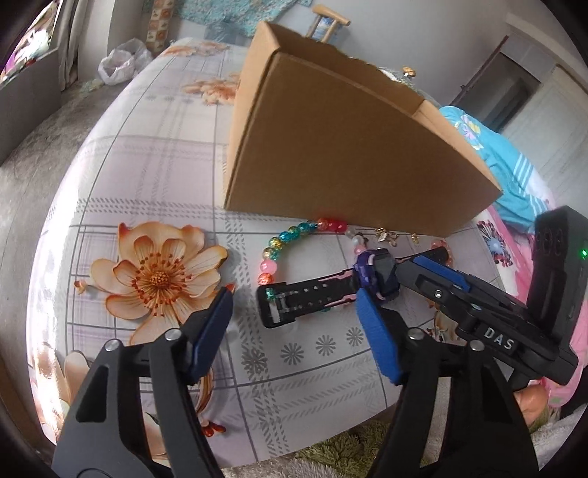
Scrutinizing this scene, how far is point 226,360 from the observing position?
0.106 meters

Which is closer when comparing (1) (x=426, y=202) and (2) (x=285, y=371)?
(2) (x=285, y=371)

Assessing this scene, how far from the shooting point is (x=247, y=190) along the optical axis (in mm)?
144

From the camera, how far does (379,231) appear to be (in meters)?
0.215

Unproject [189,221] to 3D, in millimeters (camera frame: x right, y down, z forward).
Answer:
(-72, -8, 141)

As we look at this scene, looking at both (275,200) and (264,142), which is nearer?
(264,142)

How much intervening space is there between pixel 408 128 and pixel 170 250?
160 millimetres

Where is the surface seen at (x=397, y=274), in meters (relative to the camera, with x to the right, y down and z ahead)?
(0.077, 0.031, 0.156)

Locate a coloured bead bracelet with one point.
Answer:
[290,235]

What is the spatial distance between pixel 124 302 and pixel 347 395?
14.9 cm

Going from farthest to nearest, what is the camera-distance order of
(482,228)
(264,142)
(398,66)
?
(398,66) → (482,228) → (264,142)

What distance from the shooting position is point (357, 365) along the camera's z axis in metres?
0.134

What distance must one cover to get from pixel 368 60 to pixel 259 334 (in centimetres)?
244.6

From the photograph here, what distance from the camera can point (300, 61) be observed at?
7.5 cm

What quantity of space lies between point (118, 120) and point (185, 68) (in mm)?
191

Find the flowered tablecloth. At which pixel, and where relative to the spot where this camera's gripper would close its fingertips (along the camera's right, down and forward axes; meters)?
(154, 177), offset (-0.108, -0.079, 0.015)

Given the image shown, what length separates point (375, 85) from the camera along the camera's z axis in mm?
290

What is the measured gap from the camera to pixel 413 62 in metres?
1.605

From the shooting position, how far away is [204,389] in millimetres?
91
